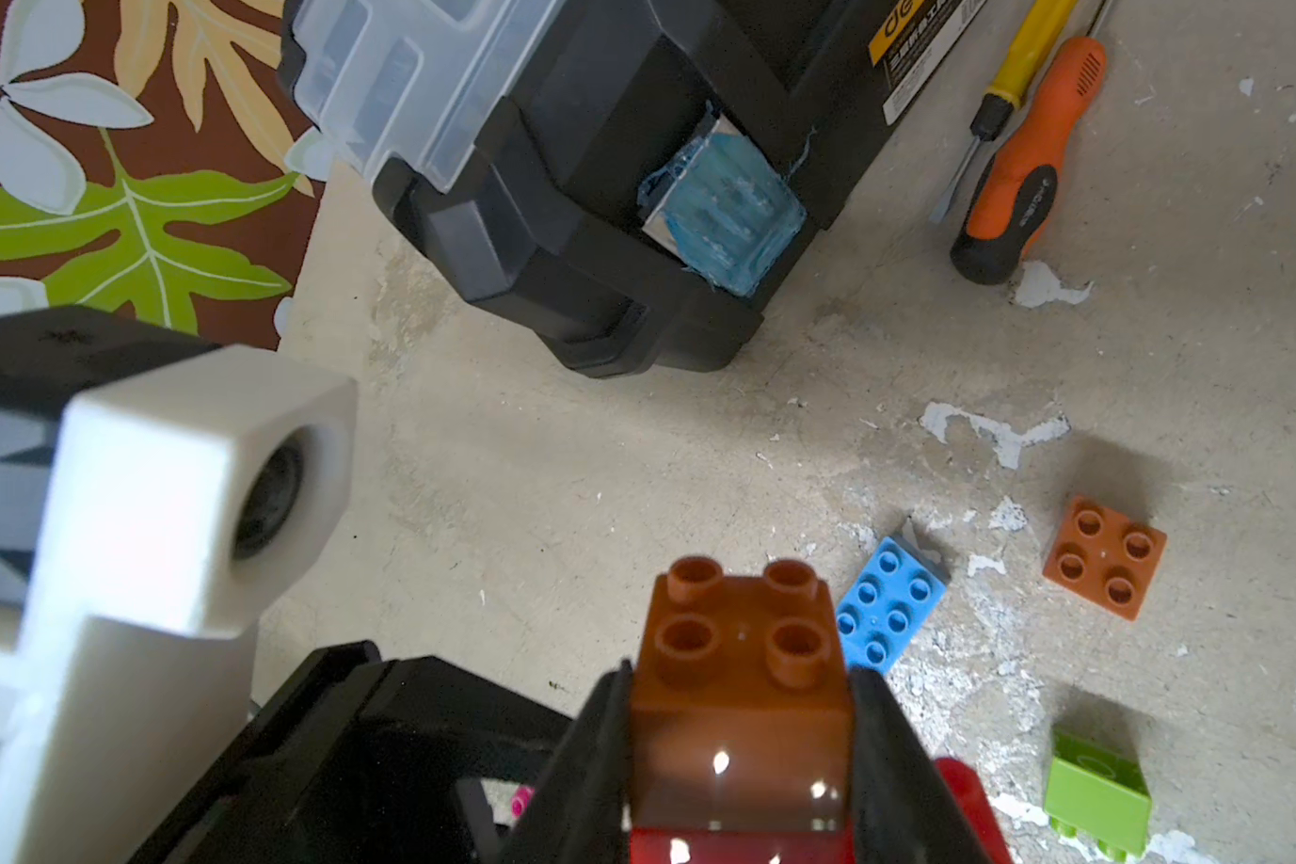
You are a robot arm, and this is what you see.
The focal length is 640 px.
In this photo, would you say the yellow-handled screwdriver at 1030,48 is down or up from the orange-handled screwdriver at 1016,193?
up
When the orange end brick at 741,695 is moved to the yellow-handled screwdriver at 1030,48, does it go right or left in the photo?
right
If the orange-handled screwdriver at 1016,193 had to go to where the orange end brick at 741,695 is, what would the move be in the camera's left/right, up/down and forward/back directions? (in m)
0.119 left, then 0.105 down, then 0.182 back
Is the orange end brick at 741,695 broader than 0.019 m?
Yes
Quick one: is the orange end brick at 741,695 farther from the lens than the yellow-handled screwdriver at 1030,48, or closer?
closer
